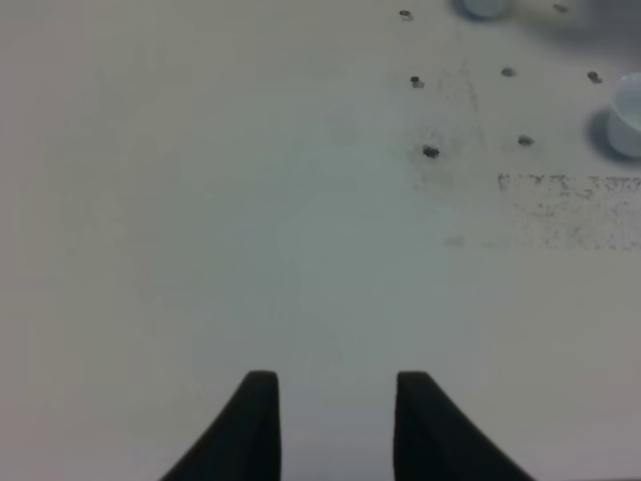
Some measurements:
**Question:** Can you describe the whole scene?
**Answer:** A camera looks down on a smooth, light-coloured surface that is mostly empty. Toward the upper right there are several small dark spots, a patch of worn, speckled marks, and two pale, rounded objects partly cut off by the edges of the photo. The two black fingers of a gripper reach in from the bottom, with nothing held between them.

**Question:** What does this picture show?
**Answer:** It shows a pale, mostly bare tabletop with dark spots and scuff marks, parts of two whitish objects at the upper right, and two dark gripper fingers at the bottom.

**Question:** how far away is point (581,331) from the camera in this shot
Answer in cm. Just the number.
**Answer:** 35.9

